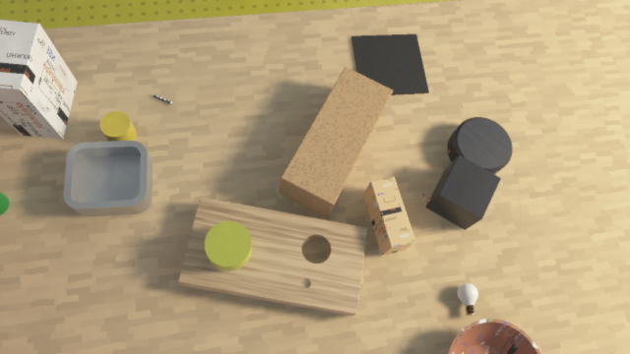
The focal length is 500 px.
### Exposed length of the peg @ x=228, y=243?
0.030 meters

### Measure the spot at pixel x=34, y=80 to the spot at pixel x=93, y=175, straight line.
0.135 meters

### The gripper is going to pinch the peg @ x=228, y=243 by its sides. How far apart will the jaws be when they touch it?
0.054 meters

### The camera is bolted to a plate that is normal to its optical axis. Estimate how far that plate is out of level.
21 degrees

